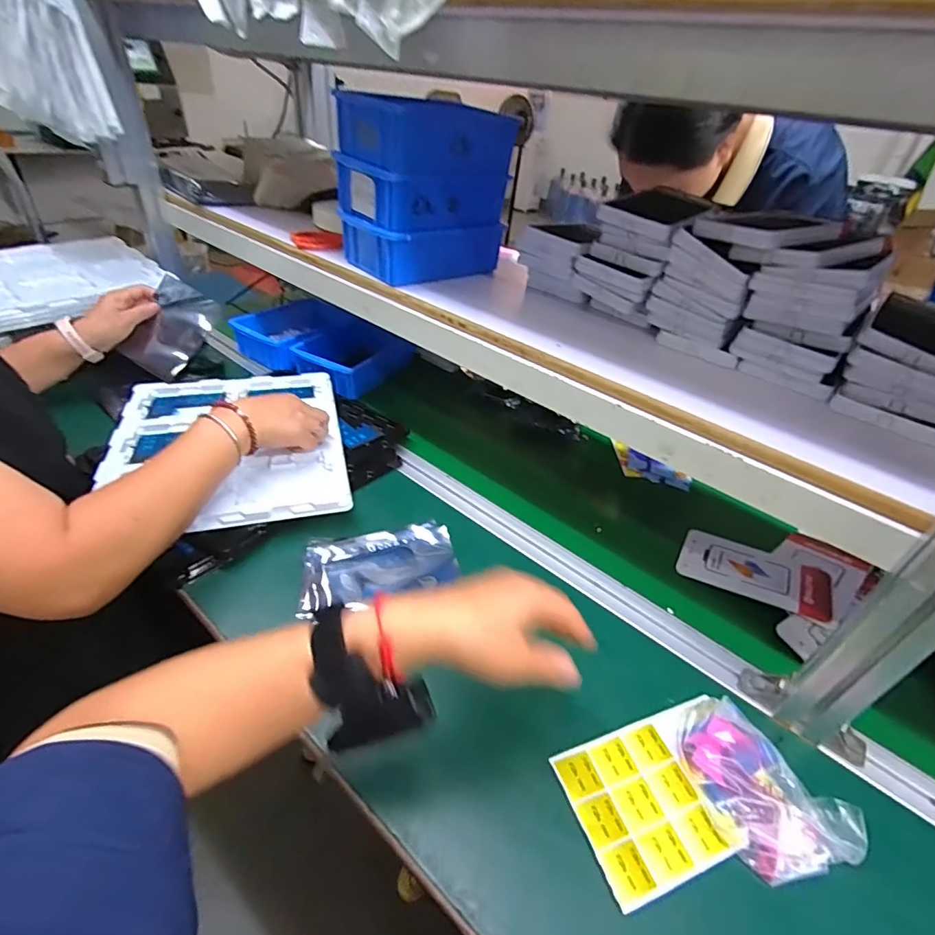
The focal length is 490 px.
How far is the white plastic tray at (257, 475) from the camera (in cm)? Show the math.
Edge pixels: (93, 475), (345, 455)
Physical size ≈ 33.9 cm
Apparent size = √((345 − 93)² + (475 − 455)²) = 253 px
Depth = focal length × physical size / apparent size = 490 × 33.9 / 253 = 65.7 cm
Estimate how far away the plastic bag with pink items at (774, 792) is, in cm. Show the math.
Edge pixels: (685, 717), (861, 864)
Physical size ≈ 18.6 cm
Apparent size = √((861 − 685)² + (864 − 717)²) = 229 px
Depth = focal length × physical size / apparent size = 490 × 18.6 / 229 = 39.8 cm
